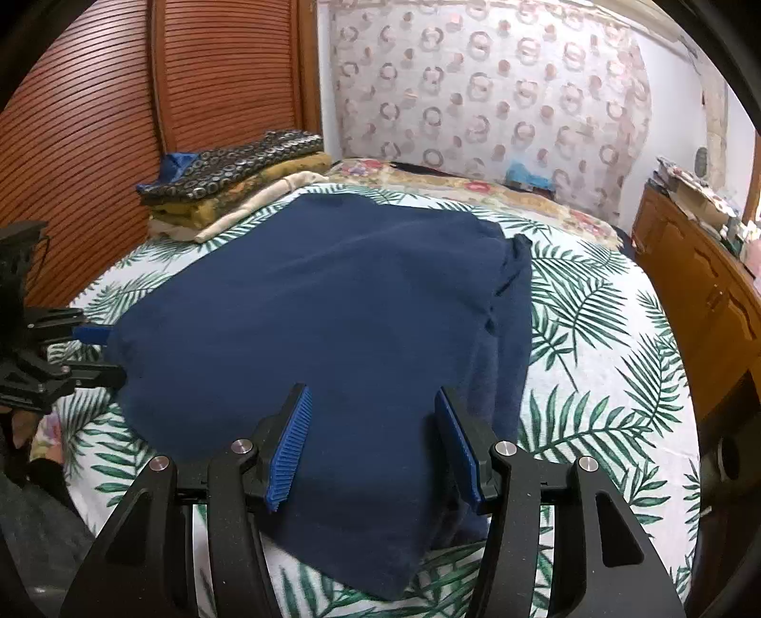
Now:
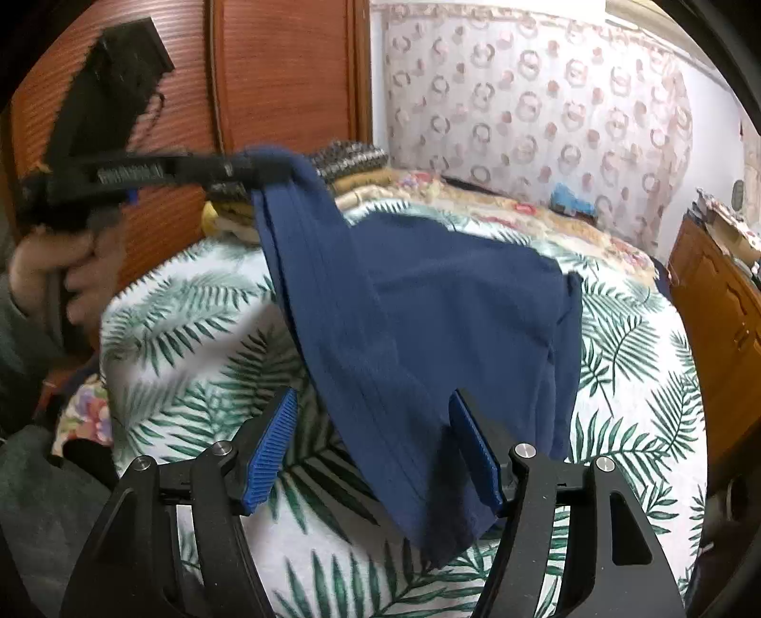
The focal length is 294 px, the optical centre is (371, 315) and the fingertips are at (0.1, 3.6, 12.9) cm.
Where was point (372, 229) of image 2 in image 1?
[299, 212]
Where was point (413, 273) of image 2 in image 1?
[334, 250]
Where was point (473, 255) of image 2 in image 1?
[402, 225]
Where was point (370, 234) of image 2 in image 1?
[297, 217]
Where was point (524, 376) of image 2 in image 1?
[456, 349]
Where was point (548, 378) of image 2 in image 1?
[487, 350]
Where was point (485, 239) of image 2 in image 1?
[418, 209]
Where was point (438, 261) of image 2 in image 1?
[364, 235]
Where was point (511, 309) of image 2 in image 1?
[441, 277]
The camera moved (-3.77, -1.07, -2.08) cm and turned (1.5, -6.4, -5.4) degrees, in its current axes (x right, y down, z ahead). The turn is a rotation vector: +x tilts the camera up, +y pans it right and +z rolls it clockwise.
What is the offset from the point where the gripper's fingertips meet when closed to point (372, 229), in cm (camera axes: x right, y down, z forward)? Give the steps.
In image 1: (299, 212)
Lens distortion: too large to triangulate
Estimated depth ~ 34.1 cm
Right of the camera ~ 0.1 cm
Down from the camera ~ -10.2 cm
From the fingertips = (right, down, depth) - fingertips = (0.1, -10.2, 34.1) - (0.1, 3.6, 12.9) = (0.0, -13.8, 21.2) cm
Would the fingertips close on that exact spot? no
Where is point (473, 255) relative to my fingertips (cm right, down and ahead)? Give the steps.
In image 1: (402, 225)
Lens distortion: too large to triangulate
Estimated depth ~ 26.8 cm
Right of the camera ~ 9.8 cm
Down from the camera ~ -5.8 cm
From the fingertips = (right, down, depth) - fingertips = (9.8, -5.8, 26.8) - (0.1, 3.6, 12.9) = (9.7, -9.4, 13.9) cm
Would the fingertips close on that exact spot? no
